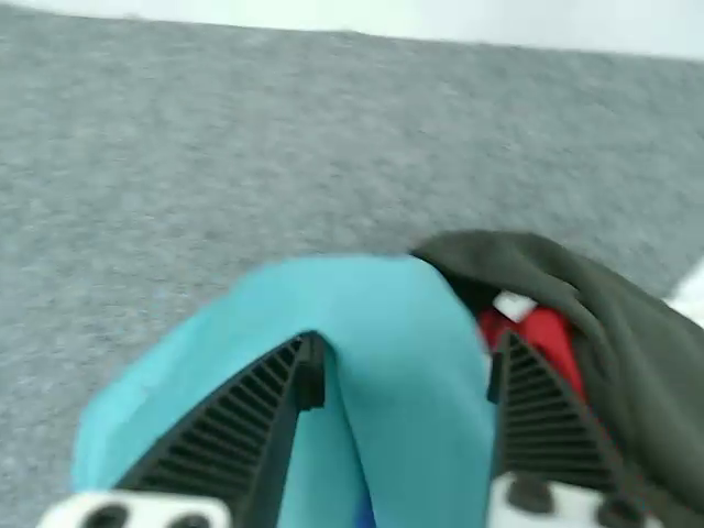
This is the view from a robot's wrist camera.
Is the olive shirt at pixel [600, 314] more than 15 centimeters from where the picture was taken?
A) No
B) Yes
B
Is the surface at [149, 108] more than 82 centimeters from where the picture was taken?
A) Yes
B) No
B
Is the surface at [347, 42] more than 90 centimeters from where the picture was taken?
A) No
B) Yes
A
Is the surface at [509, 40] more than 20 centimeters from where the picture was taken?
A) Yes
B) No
A
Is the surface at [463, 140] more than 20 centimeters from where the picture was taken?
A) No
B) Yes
B
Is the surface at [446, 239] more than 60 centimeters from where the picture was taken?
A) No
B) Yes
A
